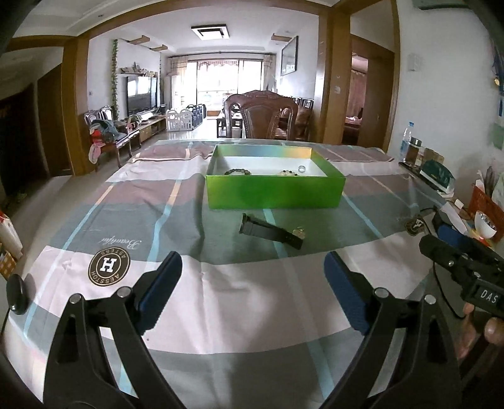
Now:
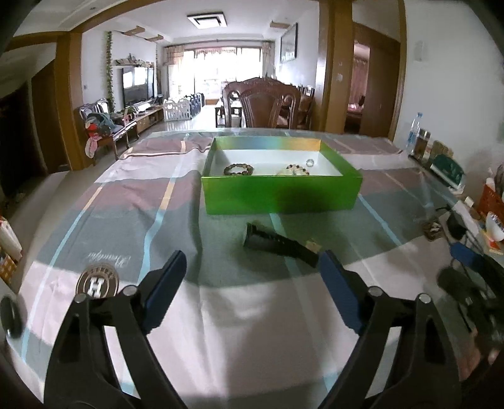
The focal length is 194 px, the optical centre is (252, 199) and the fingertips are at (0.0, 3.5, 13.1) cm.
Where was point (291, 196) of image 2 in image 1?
[282, 194]
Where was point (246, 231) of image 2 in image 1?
[242, 221]
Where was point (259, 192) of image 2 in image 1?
[255, 191]
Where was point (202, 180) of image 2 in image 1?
[205, 181]
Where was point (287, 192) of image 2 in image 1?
[279, 192]
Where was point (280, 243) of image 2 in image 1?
[271, 231]
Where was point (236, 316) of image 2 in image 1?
[231, 285]
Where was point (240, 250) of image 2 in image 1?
[237, 236]
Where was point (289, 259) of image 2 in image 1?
[278, 243]
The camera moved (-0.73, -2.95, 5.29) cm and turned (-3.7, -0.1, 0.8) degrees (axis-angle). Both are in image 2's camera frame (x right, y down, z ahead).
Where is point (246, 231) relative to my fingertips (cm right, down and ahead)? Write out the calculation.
Same point in image 1: (242, 221)
Lens distortion: small
With the camera's turn undone = (242, 221) rotated by (3.7, 0.1, -0.8) degrees = (243, 209)
Disparity in y = 209 − 231 = -22 px
Pixels from centre = 209 − 199 = 10 px
Depth = (focal length × move down − pixels from centre × move ahead) / disparity = (194 × (-2.95) − 10 × 5.29) / (-22) = (-572.3 − 52.9) / (-22) = -625.2 / (-22) = 28.4 cm
Right of the camera = (x − centre x) × depth / focal length = (246 − 252) × 28.4 / 194 = -0.9 cm
Down from the camera = (y − centre y) × depth / focal length = (231 − 199) × 28.4 / 194 = 4.7 cm
Offset = (right, down, depth) − fingertips = (-0.9, 4.7, 28.4) − (0.0, 3.5, 13.1) = (-0.9, 1.2, 15.3) cm
Between the fingers? no
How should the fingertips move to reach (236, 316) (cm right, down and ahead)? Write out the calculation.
Same point in image 1: (231, 285)
Lens distortion: too large to triangulate
Depth by eye ≈ 18.0 cm
Right of the camera ≈ -1.7 cm
Down from the camera ≈ 12.5 cm
Offset = (right, down, depth) − fingertips = (-1.7, 12.5, 18.0) − (0.0, 3.5, 13.1) = (-1.7, 9.0, 4.9) cm
Between the fingers? no
